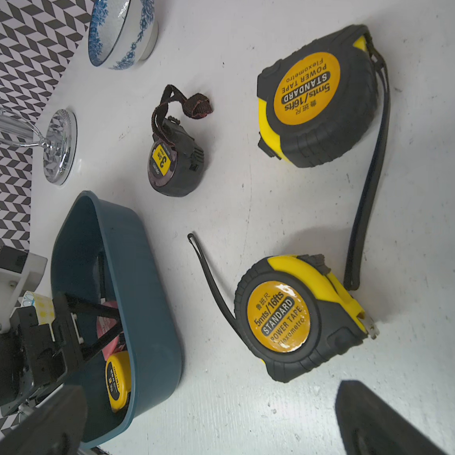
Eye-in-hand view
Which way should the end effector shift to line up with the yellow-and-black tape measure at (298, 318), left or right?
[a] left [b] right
b
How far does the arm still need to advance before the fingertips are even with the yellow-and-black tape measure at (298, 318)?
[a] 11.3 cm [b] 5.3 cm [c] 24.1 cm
b
